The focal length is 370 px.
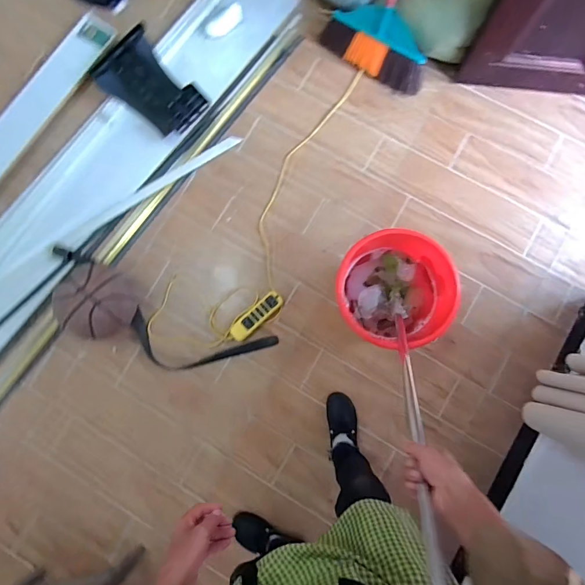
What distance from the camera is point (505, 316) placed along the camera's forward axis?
1197mm

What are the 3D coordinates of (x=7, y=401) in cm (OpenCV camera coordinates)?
(-92.1, 35.1, 118.6)

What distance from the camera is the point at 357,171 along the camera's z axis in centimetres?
127.8

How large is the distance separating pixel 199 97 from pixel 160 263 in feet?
1.931

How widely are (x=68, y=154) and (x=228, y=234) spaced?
0.676 m

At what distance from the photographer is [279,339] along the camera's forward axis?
47.15 inches

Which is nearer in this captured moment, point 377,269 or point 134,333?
point 377,269

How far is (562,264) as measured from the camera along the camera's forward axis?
121.3 centimetres

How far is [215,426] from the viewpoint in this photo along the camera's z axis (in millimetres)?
1191

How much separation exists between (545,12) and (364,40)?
1.719 feet

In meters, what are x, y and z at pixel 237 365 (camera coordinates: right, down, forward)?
(-0.181, 0.238, 1.201)

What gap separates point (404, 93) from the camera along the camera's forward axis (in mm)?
1275

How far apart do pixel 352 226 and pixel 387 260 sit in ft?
0.714

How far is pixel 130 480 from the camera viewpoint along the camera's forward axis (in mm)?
1169

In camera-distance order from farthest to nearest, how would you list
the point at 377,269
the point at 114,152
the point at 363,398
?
the point at 114,152 → the point at 363,398 → the point at 377,269

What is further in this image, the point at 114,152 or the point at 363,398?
the point at 114,152

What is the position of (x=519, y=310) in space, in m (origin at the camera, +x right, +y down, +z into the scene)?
(0.738, 0.058, 1.196)

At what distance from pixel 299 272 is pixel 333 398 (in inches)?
16.69

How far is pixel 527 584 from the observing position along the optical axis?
1.106 ft

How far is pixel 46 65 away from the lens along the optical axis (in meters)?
1.368

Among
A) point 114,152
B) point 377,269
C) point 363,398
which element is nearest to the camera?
point 377,269

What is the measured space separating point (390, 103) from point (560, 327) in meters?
0.950

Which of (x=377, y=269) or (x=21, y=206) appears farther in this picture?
(x=21, y=206)
